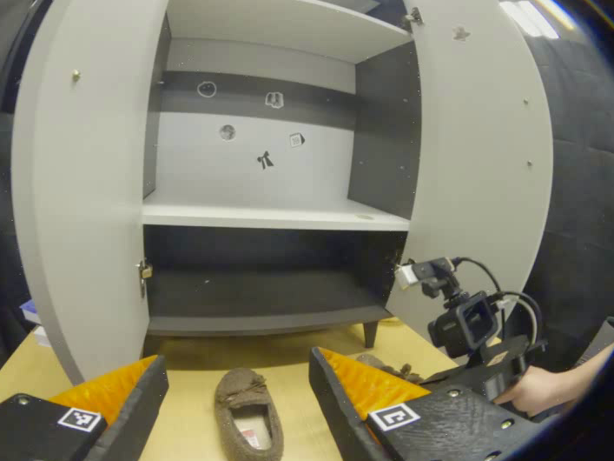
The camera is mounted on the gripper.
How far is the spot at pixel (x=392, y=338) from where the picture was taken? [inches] Maybe 27.6 in.
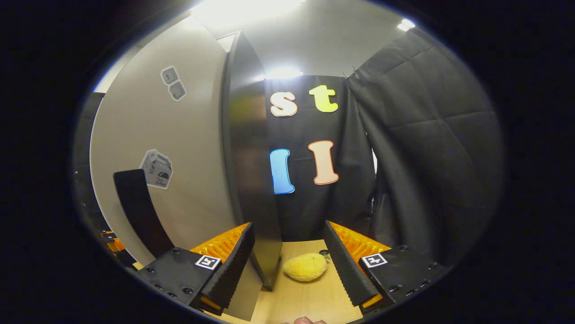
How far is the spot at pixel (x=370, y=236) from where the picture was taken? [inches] Maybe 27.5 in.
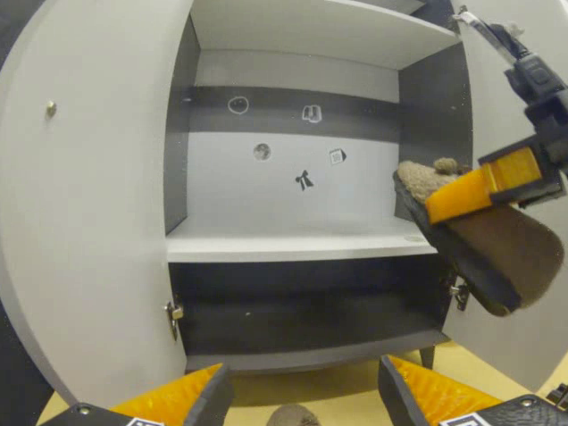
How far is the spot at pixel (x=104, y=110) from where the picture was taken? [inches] Maybe 7.4 in.
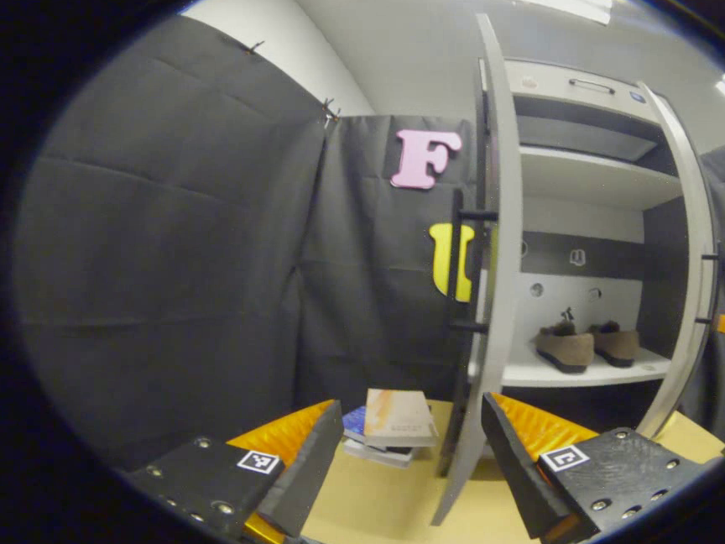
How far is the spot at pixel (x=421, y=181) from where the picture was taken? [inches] Maybe 43.1 in.
